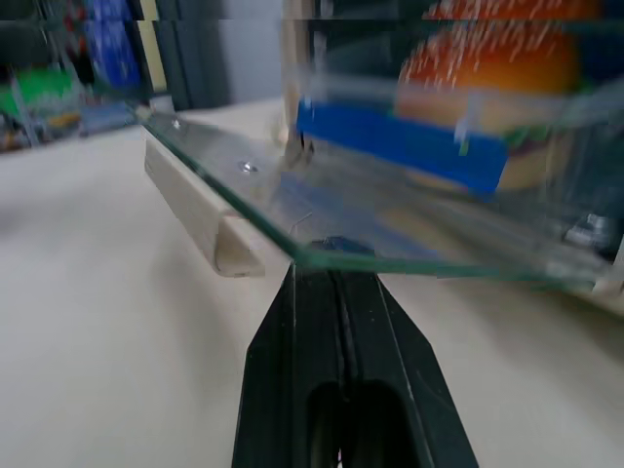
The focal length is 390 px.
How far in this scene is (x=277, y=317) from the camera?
6.8cm

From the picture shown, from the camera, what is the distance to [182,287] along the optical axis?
0.228 metres

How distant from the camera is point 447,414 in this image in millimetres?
57

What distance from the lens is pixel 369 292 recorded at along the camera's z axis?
0.071 m

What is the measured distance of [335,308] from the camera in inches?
2.67

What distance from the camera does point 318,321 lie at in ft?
0.216

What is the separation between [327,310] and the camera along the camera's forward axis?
6.8 centimetres
